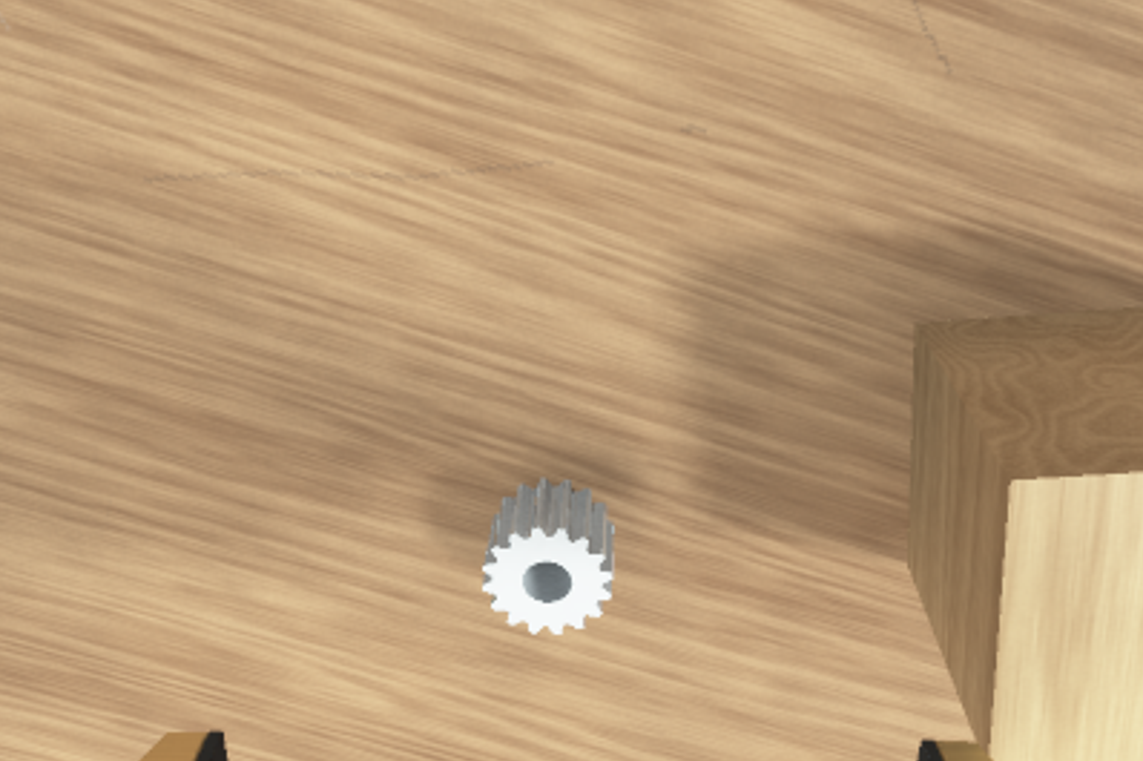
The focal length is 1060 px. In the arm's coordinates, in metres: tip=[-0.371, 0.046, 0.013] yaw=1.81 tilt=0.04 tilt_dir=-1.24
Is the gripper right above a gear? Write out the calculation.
Gear: pixel (549, 535)
Where the gripper would land: (583, 575)
Gap right in the picture ~ -0.006 m
Gap up in the picture ~ 0.007 m
Picture right, in the arm's axes = (cos(yaw), sin(yaw)) = (cos(1.81), sin(1.81)) = (-0.237, 0.972)
Picture up, in the arm's axes = (-sin(yaw), cos(yaw)) = (-0.972, -0.237)
Move = gap right * picture right + gap up * picture up = -0.006 * (-0.237, 0.972) + 0.007 * (-0.972, -0.237) = (-0.005, -0.007) m
Goal = tip + move = (-0.371, 0.046) + (-0.005, -0.007) = (-0.376, 0.039) m
Length of the move = sqrt((-0.005)**2 + (-0.007)**2) = 0.009 m
Lined up (within 0.02 m)? 0.009 < 0.02, so yes
